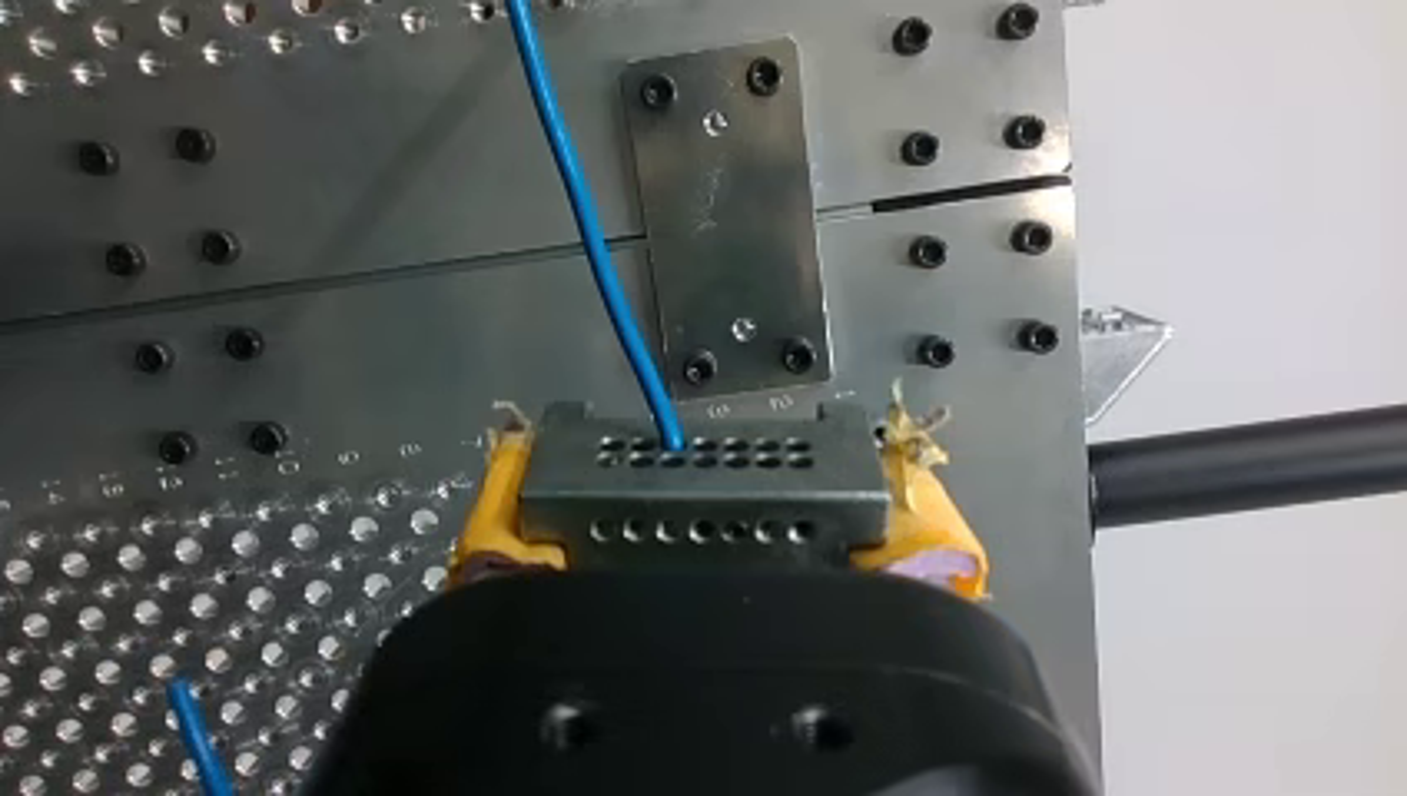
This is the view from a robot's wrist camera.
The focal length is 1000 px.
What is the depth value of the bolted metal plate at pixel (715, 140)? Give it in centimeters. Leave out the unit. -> 29.1
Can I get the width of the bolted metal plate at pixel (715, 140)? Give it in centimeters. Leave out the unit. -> 4.9
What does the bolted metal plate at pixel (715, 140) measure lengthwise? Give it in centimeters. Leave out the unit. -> 9.9
